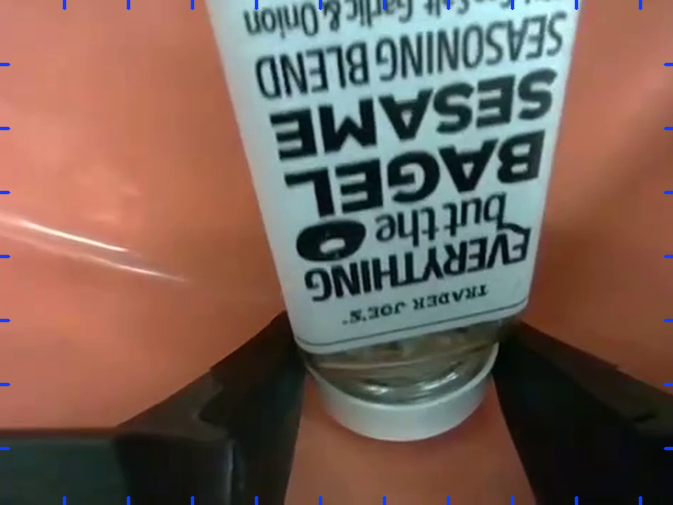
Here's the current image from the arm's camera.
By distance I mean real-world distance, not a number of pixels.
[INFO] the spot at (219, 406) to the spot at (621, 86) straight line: 4.3 in
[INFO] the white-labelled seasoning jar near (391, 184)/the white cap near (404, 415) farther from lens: the white cap
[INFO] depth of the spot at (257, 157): 2.4 in
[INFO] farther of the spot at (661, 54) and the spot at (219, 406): the spot at (661, 54)
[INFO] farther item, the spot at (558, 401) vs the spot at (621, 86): the spot at (621, 86)
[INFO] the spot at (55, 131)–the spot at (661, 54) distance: 5.2 in
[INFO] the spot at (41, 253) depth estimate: 4.2 in
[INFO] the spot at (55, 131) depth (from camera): 3.8 in
